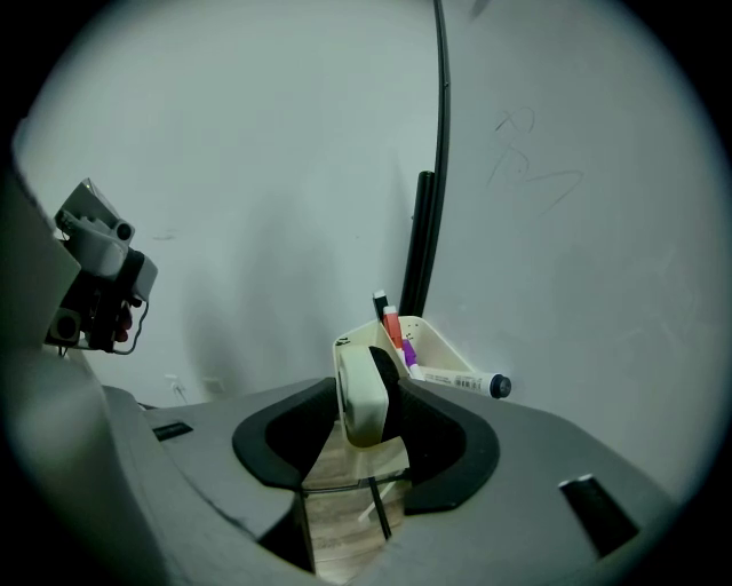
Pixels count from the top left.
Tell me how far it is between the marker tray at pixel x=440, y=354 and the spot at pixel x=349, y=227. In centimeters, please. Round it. The distance is about 54 cm.
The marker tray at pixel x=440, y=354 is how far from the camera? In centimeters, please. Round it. It's roughly 15 cm from the lens.
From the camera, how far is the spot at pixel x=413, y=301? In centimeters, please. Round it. Somewhere near 20 cm.
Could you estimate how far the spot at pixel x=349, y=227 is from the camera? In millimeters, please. Somewhere near 586 mm.
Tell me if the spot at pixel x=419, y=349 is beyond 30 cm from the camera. no
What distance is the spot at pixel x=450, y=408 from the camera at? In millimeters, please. Roughly 63 mm from the viewpoint.
